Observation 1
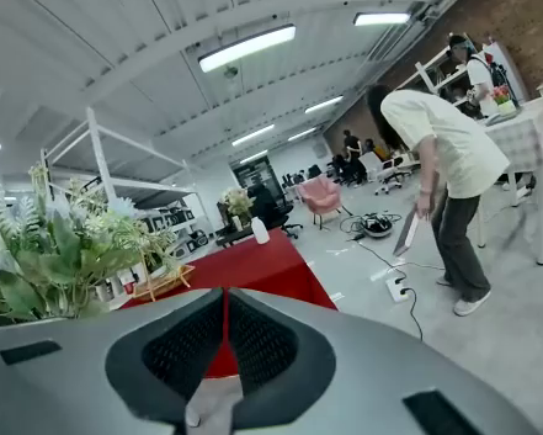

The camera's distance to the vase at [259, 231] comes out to 0.88 metres.
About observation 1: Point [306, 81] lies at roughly 3.63 metres from the camera.
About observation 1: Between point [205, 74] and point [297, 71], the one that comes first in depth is point [205, 74].
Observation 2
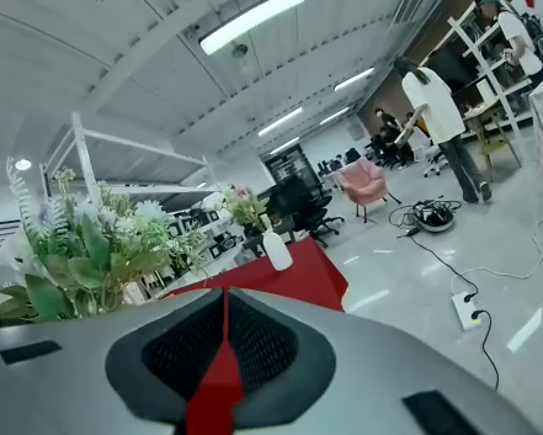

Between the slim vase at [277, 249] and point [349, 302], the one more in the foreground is the slim vase at [277, 249].
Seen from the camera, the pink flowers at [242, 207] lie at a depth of 0.57 metres.
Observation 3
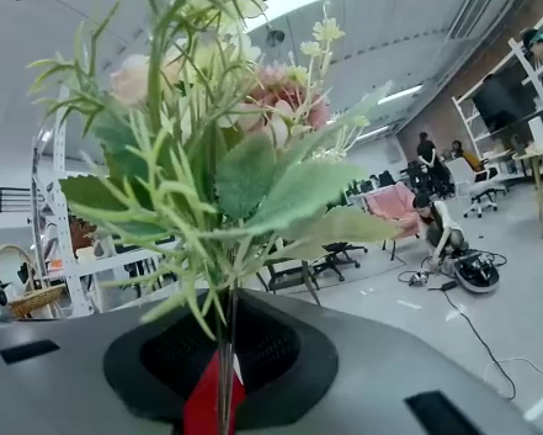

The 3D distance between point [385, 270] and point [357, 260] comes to 0.56 metres.
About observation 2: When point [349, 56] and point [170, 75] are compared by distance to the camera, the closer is point [170, 75].
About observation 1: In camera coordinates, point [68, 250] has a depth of 0.09 metres.
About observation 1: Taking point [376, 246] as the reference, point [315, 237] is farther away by 1.03 metres.
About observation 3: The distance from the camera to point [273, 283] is 1.94 metres.
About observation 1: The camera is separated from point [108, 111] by 1.65 metres.
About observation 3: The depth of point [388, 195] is 2.67 metres.
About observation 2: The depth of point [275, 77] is 2.86 metres.
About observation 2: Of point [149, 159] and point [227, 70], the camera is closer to point [149, 159].
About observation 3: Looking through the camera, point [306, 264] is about 1.80 metres away.
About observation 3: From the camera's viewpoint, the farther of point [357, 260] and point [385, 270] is point [357, 260].
